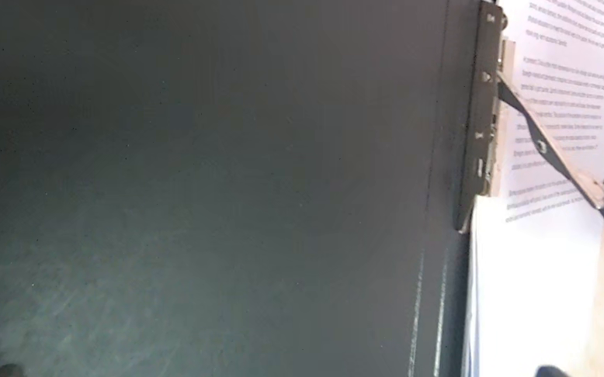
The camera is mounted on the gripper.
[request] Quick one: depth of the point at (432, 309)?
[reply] Roughly 23.6 cm.
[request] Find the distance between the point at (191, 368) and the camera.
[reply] Around 14.2 cm.
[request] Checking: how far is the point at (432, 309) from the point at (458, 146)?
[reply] Close to 6.6 cm.
